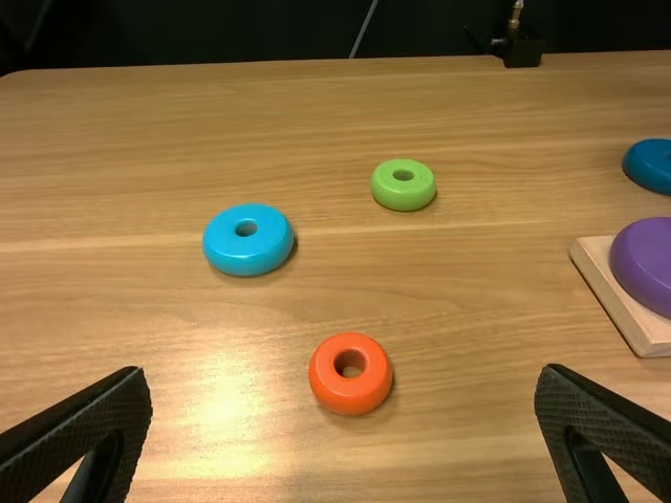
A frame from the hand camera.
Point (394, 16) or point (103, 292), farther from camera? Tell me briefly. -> When point (394, 16) and point (103, 292) are compared by camera distance, the farther is point (394, 16).
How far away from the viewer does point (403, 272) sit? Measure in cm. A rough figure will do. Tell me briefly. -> Point (403, 272) sits 28 cm from the camera.
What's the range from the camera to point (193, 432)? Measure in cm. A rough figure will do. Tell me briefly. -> Looking through the camera, point (193, 432) is about 21 cm away.
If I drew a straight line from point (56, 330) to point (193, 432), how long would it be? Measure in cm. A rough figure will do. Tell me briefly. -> The segment joining point (56, 330) and point (193, 432) has a length of 12 cm.
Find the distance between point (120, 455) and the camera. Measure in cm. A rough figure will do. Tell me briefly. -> In camera coordinates, point (120, 455) has a depth of 7 cm.
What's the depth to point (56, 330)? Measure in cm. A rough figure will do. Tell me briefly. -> In camera coordinates, point (56, 330) has a depth of 25 cm.
